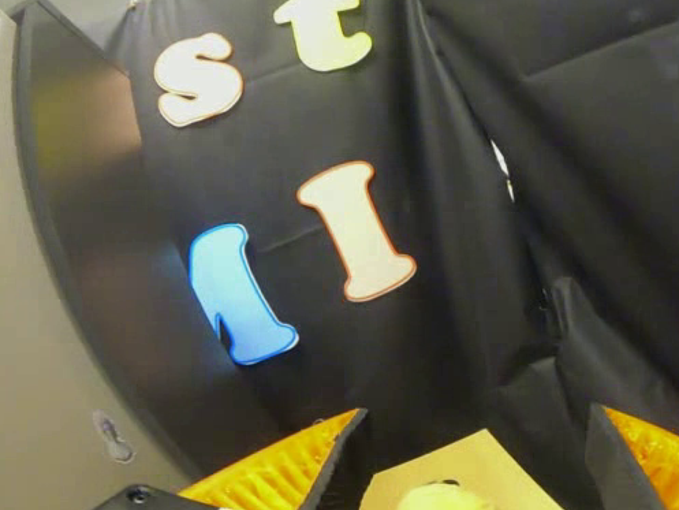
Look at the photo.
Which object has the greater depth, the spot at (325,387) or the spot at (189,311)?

The spot at (325,387).

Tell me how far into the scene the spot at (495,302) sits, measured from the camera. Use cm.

91.7 cm.

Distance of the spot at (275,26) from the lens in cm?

94.8 cm.

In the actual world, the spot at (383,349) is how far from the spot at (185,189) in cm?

57.0 cm.

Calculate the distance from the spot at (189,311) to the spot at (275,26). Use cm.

79.1 cm.

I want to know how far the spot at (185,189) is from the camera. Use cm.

88.6 cm.

